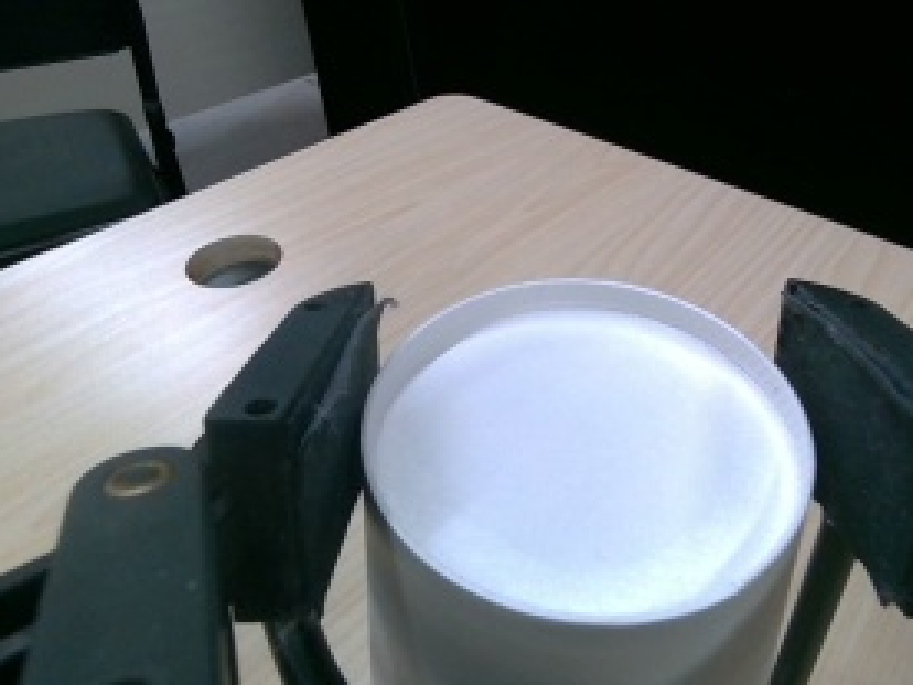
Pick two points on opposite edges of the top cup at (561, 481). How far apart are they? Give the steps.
True size ≈ 4.9 cm
Opposite edges: (368, 481), (812, 481)
Size in the image = 812 - 368 = 444 px
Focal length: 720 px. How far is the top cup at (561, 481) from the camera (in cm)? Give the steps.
Distance = focal length × true size / size in the image = 720 × 4.9 / 444 = 7.9 cm
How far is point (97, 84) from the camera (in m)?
1.348
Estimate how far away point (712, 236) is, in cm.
40.3
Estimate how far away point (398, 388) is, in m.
0.090
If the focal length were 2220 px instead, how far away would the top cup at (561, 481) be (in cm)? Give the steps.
Distance = focal length × true size / size in the image = 2220 × 4.9 / 444 = 24.5 cm
